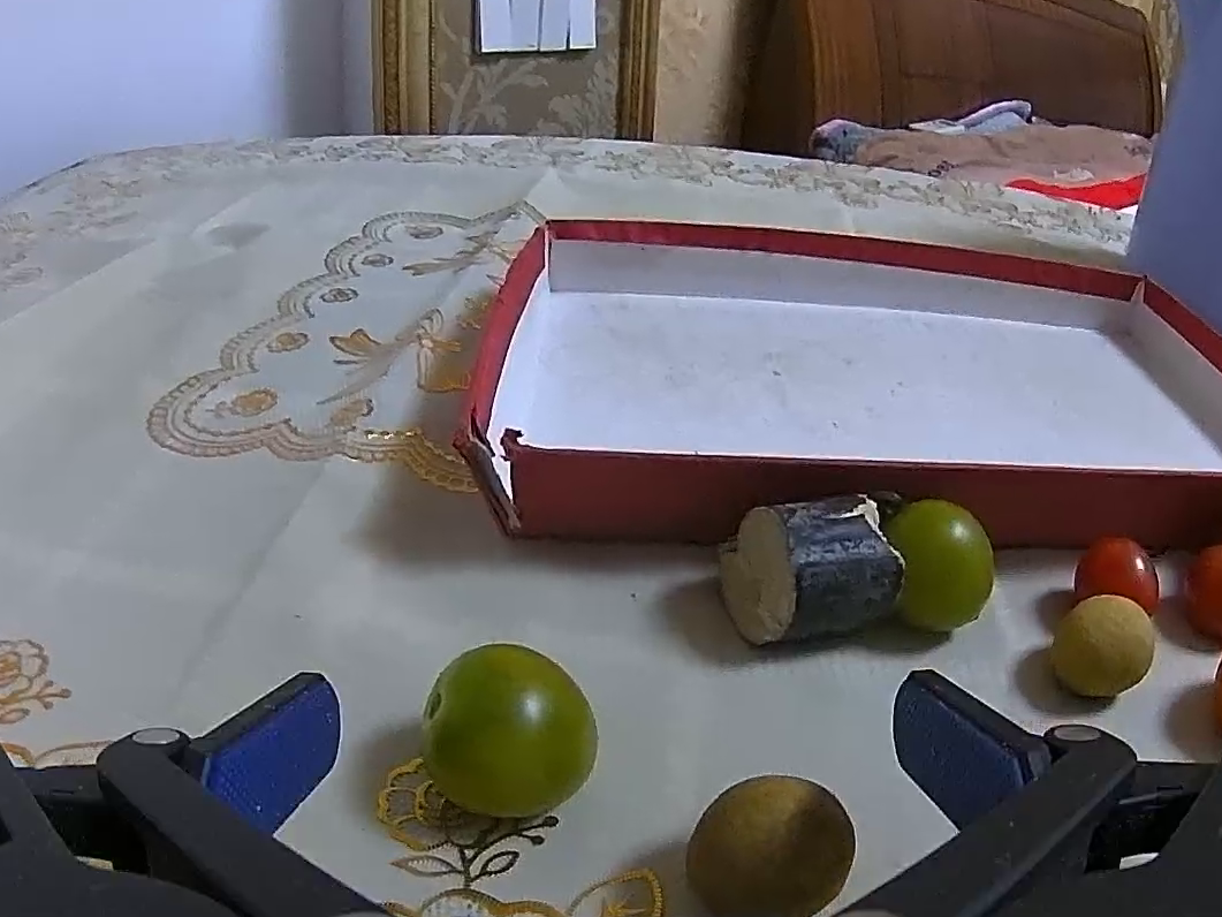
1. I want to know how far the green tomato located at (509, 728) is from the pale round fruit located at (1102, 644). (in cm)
14.7 cm.
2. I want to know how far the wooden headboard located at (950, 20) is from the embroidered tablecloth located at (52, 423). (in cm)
163.6 cm.
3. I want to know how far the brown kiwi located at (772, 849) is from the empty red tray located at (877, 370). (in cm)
24.5 cm.
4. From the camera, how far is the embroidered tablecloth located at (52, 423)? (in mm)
281 mm.
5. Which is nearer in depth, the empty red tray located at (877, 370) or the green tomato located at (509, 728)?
The green tomato.
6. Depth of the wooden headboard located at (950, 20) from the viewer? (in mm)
1393 mm.
